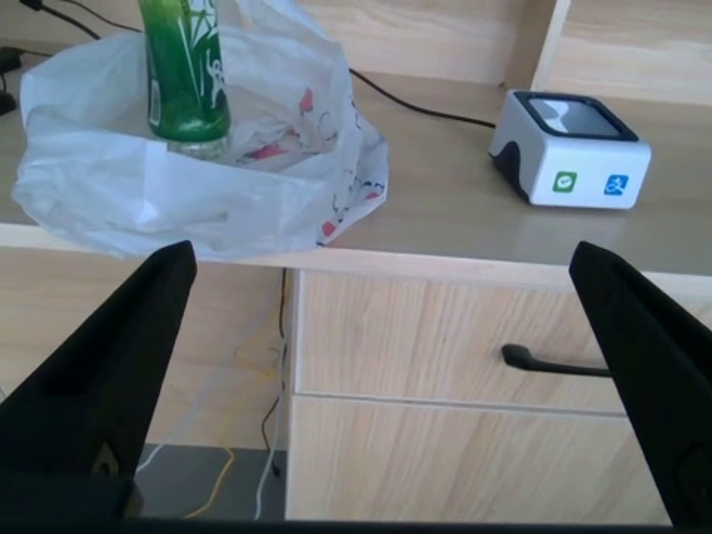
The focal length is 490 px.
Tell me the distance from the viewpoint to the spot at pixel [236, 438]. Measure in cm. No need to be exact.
Estimated at 107cm.
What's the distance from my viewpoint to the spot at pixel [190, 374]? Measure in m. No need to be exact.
Somewhere near 0.96m.
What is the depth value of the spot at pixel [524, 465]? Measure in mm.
Looks like 431mm.
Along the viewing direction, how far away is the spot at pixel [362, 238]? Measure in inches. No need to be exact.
Approximately 13in.
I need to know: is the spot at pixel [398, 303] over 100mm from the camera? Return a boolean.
true
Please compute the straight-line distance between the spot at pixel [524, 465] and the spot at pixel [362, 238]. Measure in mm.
I'd say 266mm.
